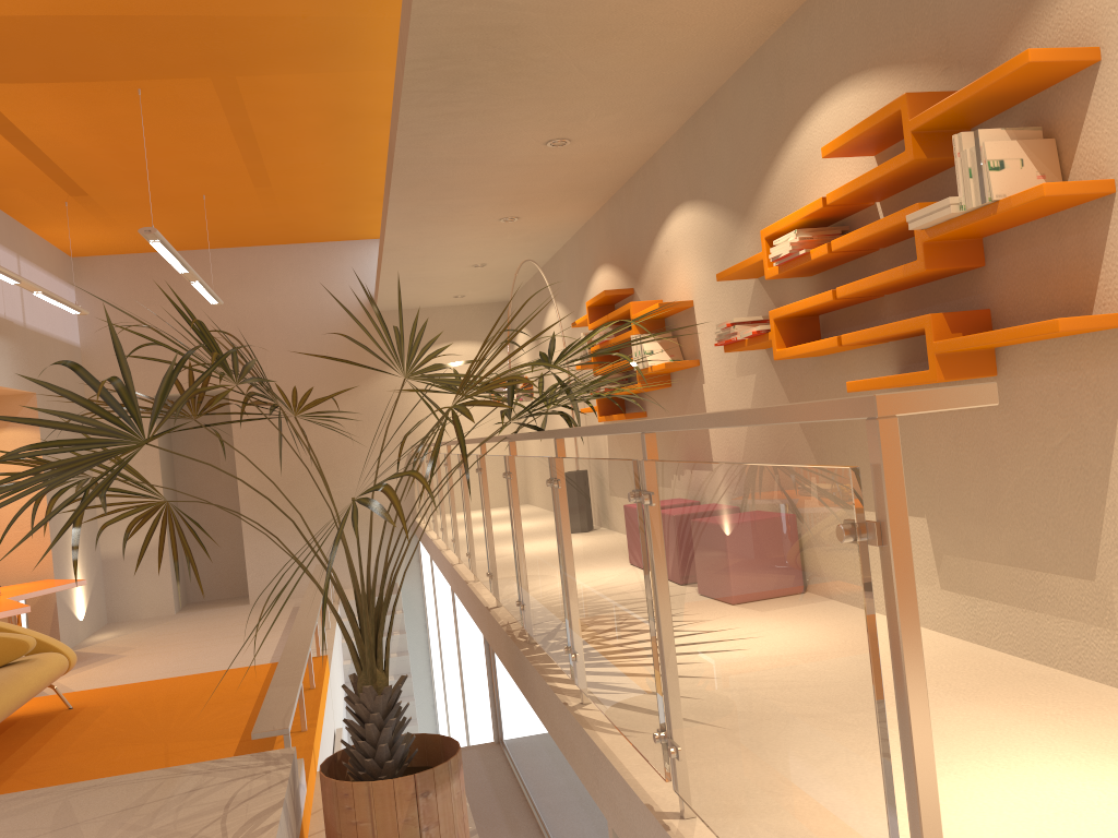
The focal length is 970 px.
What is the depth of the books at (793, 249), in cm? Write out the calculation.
Edge pixels: (773, 263), (821, 242)
Actual span ~ 21.4 cm
Apparent span = sqrt((821 - 773)**2 + (263 - 242)**2) = 52 px
Distance from the camera = focal length * actual span / apparent span = 970 * 21.4 / 52 = 399.2 cm
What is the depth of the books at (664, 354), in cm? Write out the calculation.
Edge pixels: (643, 355), (680, 348)
Actual span ~ 23.5 cm
Apparent span = sqrt((680 - 643)**2 + (355 - 348)**2) = 38 px
Distance from the camera = focal length * actual span / apparent span = 970 * 23.5 / 38 = 599.9 cm
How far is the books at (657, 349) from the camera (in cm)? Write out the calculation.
Edge pixels: (635, 355), (671, 355)
Actual span ~ 22.9 cm
Apparent span = 671 - 635 = 36 px
Distance from the camera = focal length * actual span / apparent span = 970 * 22.9 / 36 = 617.0 cm
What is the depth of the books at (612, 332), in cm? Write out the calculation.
Edge pixels: (593, 332), (631, 328)
Actual span ~ 27.8 cm
Apparent span = sqrt((631 - 593)**2 + (332 - 328)**2) = 38 px
Distance from the camera = focal length * actual span / apparent span = 970 * 27.8 / 38 = 709.6 cm
